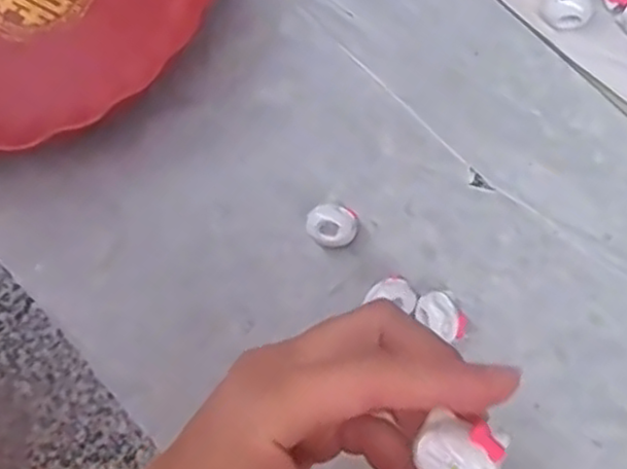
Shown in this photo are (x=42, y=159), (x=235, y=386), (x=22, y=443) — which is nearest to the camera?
(x=235, y=386)

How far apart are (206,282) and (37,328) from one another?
3.48 inches

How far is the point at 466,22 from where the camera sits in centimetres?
39.2

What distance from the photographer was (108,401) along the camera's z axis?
14.14 inches

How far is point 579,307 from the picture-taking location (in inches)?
13.71

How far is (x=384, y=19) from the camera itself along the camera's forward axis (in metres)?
0.392

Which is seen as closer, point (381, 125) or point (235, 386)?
point (235, 386)

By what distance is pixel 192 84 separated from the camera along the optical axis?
392 millimetres

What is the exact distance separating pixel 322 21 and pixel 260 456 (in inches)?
10.30

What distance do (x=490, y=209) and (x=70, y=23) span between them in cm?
26.4

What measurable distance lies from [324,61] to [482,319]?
164 mm

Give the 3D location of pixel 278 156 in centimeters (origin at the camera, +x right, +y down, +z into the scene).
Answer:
(-1.9, -4.3, 37.7)

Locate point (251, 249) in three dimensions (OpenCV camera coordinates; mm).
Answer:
(-32, 7, 371)

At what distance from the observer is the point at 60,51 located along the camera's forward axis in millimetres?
395

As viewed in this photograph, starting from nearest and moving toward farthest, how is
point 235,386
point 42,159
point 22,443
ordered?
point 235,386
point 22,443
point 42,159

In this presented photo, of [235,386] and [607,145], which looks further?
[607,145]

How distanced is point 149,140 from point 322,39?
0.112 metres

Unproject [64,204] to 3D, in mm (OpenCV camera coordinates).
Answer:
(-134, -18, 382)

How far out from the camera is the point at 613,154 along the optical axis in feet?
1.203

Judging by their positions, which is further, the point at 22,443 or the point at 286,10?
the point at 286,10

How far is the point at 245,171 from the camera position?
1.230ft

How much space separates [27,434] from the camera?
14.09 inches

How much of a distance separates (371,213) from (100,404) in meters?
0.165
